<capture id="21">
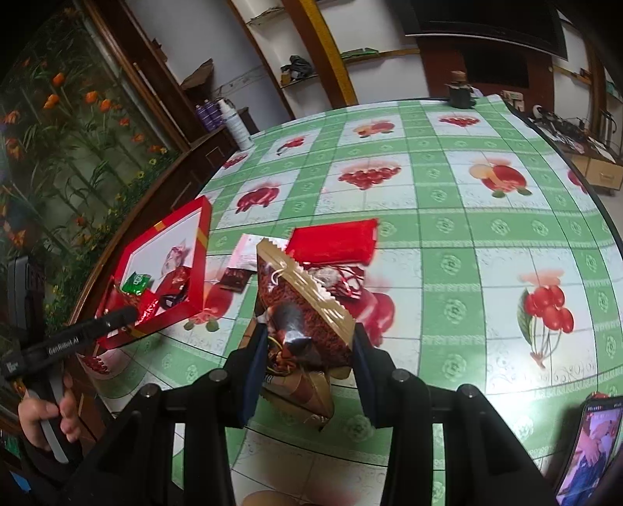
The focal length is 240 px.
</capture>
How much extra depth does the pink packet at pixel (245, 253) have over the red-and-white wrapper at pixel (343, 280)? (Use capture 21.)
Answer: 0.073 meters
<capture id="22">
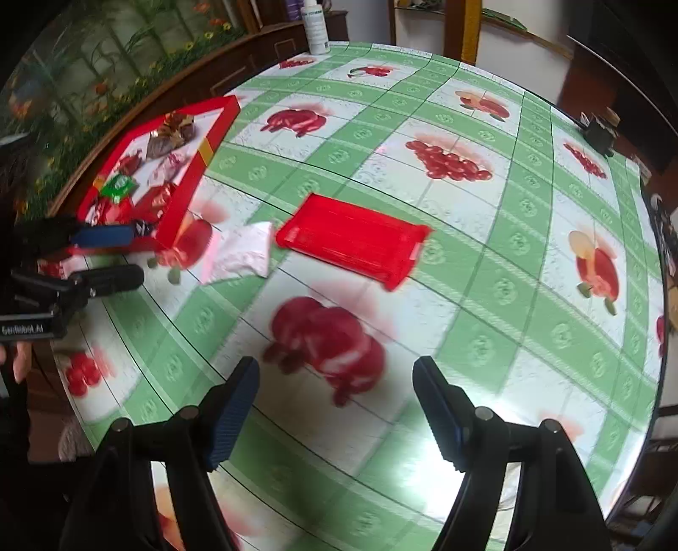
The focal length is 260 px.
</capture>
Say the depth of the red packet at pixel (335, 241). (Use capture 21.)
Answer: 0.250 meters
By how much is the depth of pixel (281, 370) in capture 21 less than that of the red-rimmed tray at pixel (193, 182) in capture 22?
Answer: 0.143 meters
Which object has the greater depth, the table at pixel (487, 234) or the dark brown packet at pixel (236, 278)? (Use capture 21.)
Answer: The dark brown packet
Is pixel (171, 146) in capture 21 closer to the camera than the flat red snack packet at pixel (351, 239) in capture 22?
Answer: No
